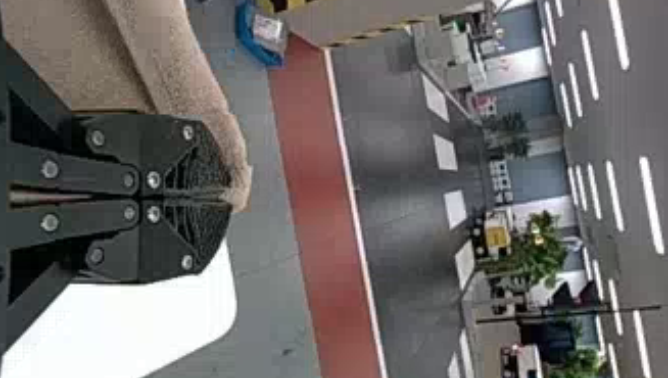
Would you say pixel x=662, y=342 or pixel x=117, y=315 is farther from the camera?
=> For pixel x=662, y=342 versus pixel x=117, y=315, the deeper object is pixel x=662, y=342.
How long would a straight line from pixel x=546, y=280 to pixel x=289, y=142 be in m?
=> The 3D distance between pixel x=546, y=280 and pixel x=289, y=142 comes to 7.49 m.
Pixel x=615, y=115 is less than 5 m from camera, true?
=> No
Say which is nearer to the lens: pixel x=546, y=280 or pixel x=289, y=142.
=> Of pixel x=546, y=280 and pixel x=289, y=142, the shallower in depth is pixel x=289, y=142.
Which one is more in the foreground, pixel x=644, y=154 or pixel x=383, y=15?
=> Depth-wise, of pixel x=644, y=154 and pixel x=383, y=15, the nearer is pixel x=383, y=15.
